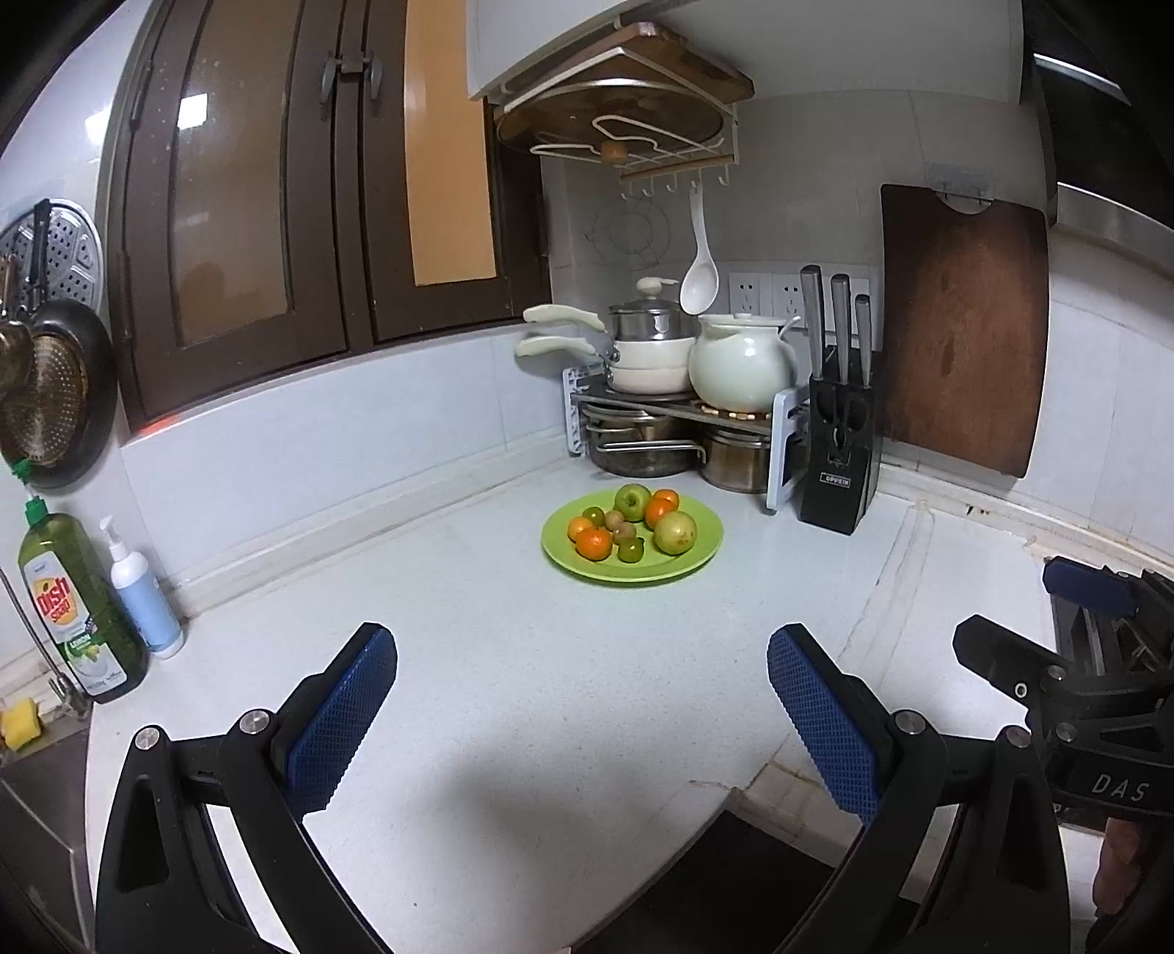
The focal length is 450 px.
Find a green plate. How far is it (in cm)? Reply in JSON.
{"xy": [658, 568], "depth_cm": 47.2}
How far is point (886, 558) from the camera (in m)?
0.46
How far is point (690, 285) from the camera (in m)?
0.64
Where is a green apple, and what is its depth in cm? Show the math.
Location: (674, 534)
Endpoints: (668, 554), (682, 512)
Apparent span = sqrt((682 - 668)**2 + (554 - 512)**2) = 44 px
Real span ~ 4.9 cm
Distance from the camera = focal length * real span / apparent span = 450 * 4.9 / 44 = 50.1 cm
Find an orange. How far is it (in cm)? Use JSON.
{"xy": [593, 544], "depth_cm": 49.9}
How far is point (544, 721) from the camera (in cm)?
31.6
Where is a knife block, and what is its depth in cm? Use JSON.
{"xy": [841, 432], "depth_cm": 48.2}
